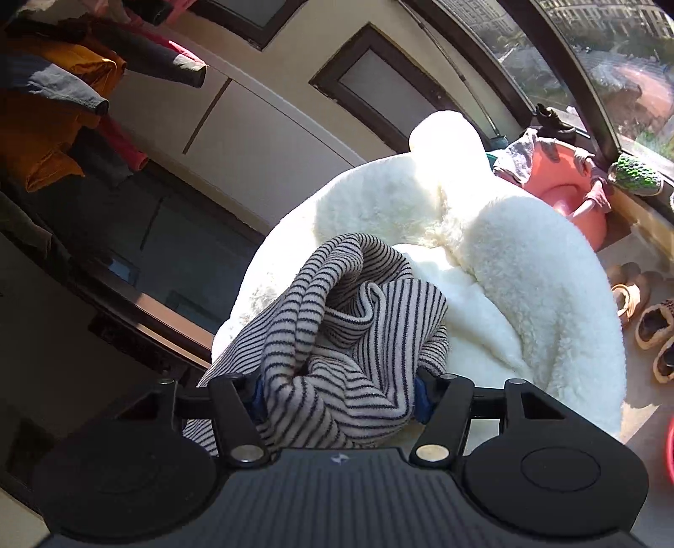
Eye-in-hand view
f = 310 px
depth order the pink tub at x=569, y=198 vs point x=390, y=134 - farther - Point x=390, y=134.
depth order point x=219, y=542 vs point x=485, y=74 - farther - Point x=485, y=74.
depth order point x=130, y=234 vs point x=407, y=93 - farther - Point x=130, y=234.
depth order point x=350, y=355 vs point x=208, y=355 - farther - Point x=208, y=355.
